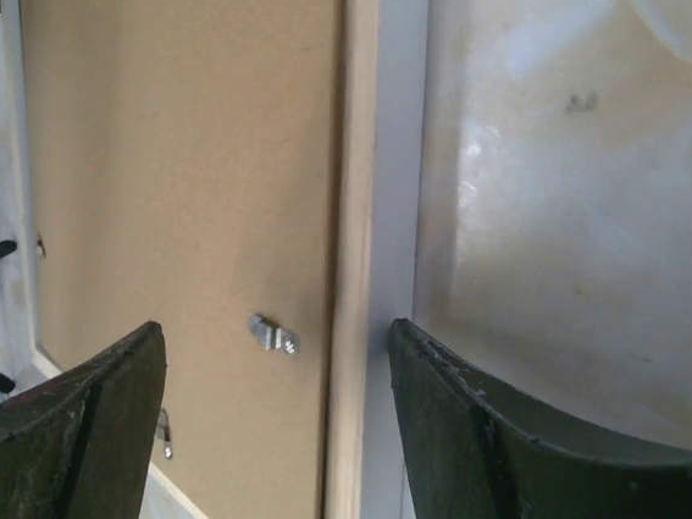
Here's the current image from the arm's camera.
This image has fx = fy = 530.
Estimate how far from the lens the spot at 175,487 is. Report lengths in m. Roughly 0.246 meters.
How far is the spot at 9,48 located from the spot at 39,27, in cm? About 6.3 centimeters, straight-line.
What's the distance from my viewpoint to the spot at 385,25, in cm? Looks like 13.7 centimeters.
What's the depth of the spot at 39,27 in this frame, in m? It's roughly 0.332 meters from the lens.
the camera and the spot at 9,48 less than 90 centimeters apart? Yes.
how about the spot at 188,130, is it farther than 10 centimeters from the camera Yes.
